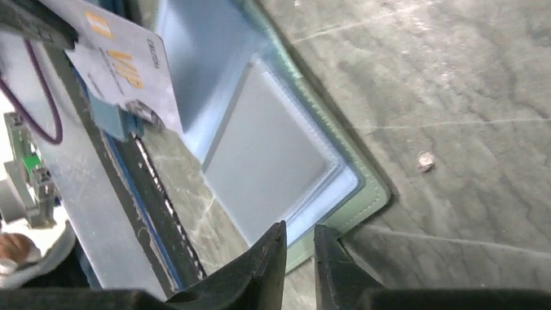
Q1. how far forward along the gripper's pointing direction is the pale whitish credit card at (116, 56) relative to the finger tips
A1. 0.062 metres

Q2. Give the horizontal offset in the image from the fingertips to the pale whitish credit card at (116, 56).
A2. 0.081 metres to the left

